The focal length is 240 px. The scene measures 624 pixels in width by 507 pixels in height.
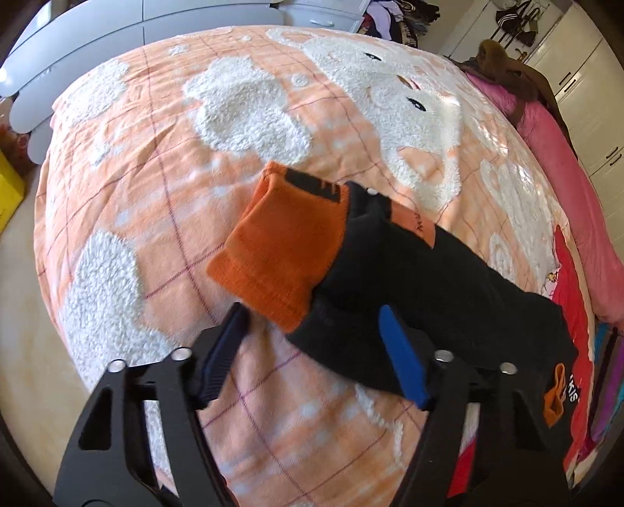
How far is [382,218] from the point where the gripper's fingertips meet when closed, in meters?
0.07

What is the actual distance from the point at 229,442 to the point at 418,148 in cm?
28.3

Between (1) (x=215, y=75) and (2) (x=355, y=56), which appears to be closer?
(1) (x=215, y=75)

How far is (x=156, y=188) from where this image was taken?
0.396ft

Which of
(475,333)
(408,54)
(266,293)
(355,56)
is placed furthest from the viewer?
(408,54)

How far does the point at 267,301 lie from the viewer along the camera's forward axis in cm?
10.9

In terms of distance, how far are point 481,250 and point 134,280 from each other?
27.3 cm

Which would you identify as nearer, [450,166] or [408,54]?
[450,166]

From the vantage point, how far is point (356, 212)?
131 millimetres

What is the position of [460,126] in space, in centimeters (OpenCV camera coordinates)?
(22.1, -18.3, 27.4)

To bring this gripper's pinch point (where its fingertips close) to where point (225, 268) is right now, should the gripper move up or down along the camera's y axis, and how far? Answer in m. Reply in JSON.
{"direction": "up", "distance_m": 0.025}

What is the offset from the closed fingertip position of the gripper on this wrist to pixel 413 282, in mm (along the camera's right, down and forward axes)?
(61, -15, 4)

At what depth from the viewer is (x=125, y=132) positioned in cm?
12.7

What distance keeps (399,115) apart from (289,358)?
25.9cm

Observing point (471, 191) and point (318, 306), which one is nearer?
point (318, 306)

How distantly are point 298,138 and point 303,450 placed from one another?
0.672ft

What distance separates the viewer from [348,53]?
0.884ft

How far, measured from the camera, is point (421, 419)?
0.12 m

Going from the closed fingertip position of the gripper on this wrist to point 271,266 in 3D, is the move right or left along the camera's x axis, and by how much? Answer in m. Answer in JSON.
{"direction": "left", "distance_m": 0.018}

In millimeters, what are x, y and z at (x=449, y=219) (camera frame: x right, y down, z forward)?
(120, -26, 185)

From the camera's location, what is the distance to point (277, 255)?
0.366ft

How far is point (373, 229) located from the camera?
126mm

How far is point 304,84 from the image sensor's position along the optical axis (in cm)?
20.0

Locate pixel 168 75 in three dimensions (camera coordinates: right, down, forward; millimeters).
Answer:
(-143, -173, 161)

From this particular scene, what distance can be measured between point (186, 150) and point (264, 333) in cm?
12.6

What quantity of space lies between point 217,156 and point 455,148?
0.873 feet

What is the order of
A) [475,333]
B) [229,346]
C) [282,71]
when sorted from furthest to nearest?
1. [282,71]
2. [475,333]
3. [229,346]
